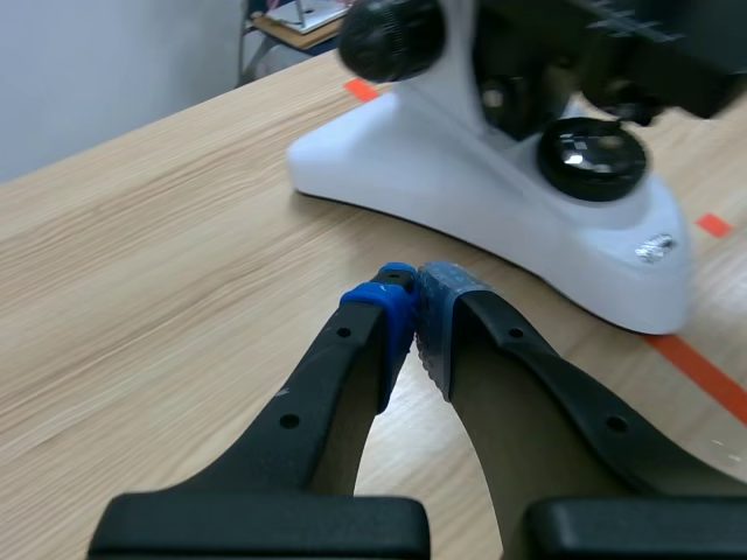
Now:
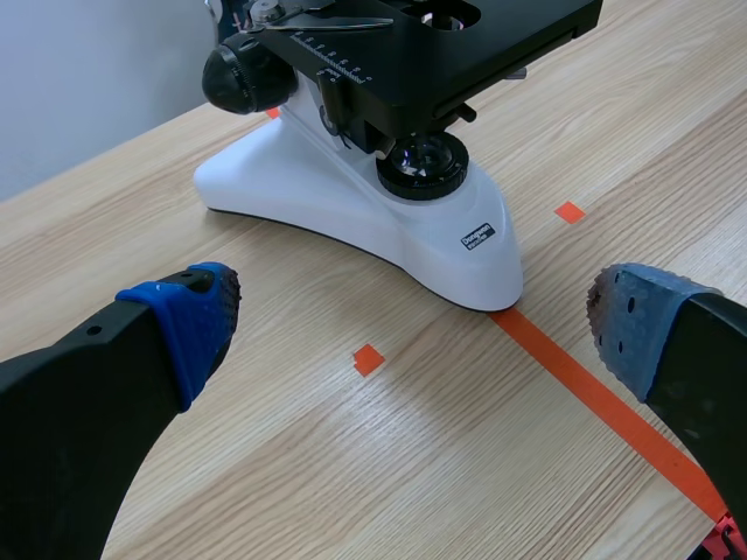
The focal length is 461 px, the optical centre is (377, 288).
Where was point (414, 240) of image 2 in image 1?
[583, 248]
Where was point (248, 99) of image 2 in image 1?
[391, 65]
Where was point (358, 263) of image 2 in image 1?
[481, 267]
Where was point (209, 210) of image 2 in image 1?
[295, 194]
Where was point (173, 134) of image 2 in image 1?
[240, 105]
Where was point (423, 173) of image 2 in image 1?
[602, 168]
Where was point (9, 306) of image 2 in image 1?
[59, 293]
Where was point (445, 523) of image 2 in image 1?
out of view
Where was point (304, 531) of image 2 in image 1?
out of view
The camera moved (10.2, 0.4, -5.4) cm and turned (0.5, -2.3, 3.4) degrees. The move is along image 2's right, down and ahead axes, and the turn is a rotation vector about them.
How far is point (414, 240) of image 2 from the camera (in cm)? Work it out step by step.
Match in image 1: (583, 248)
Lens distortion: small
With the camera's turn undone = (583, 248) rotated by (-0.5, 2.3, -3.4) degrees = (603, 238)
Parallax in x = 603 - 414 = 189 px
Pixels from centre = 603 - 377 = 226 px
Depth = (focal length · move right - pixels from centre · move ahead) / parallax = (461 · 10.2 - 226 · (-5.4)) / 189 = (4702.2 - (-1220.4)) / 189 = 5922.6 / 189 = 31.3 cm
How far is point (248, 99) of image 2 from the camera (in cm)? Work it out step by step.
Match in image 1: (391, 65)
Lens distortion: small
With the camera's turn undone = (391, 65) rotated by (-0.5, 2.3, -3.4) degrees = (396, 69)
Parallax in x = 396 - 248 = 148 px
Pixels from centre = 396 - 377 = 19 px
Depth = (focal length · move right - pixels from centre · move ahead) / parallax = (461 · 10.2 - 19 · (-5.4)) / 148 = (4702.2 - (-102.6)) / 148 = 4804.8 / 148 = 32.5 cm
